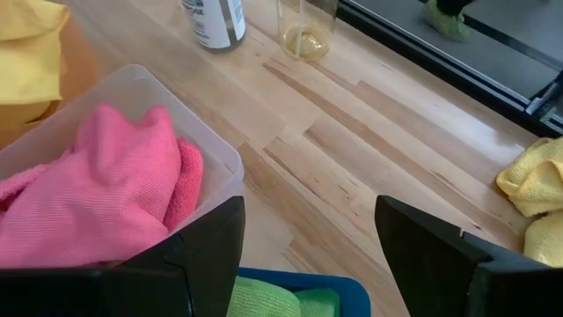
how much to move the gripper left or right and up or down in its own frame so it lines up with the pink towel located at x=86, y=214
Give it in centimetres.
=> Left by 17.1 centimetres, down by 6.5 centimetres.
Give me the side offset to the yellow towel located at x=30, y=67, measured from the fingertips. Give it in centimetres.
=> Left by 28.1 centimetres.
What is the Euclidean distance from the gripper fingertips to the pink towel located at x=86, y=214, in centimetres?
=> Roughly 20.8 centimetres.
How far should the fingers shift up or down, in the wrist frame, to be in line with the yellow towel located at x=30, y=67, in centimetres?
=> Up by 4.2 centimetres.
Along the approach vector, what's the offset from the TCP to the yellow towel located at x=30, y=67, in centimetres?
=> Roughly 21.7 centimetres.
